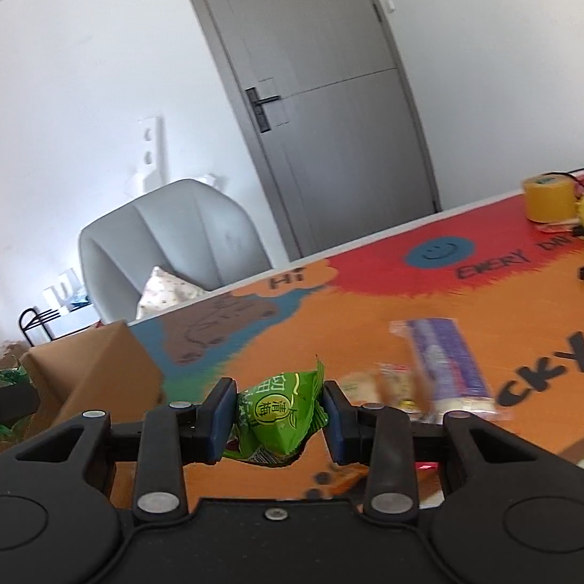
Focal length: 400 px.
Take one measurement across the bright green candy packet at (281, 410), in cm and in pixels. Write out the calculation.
Physical size ≈ 3.3 cm
Edge pixels: (267, 466), (292, 372)
Size in the image = √((292 − 267)² + (466 − 372)²) = 97 px
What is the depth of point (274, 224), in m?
2.044
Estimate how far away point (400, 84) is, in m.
1.751
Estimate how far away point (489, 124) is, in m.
1.160
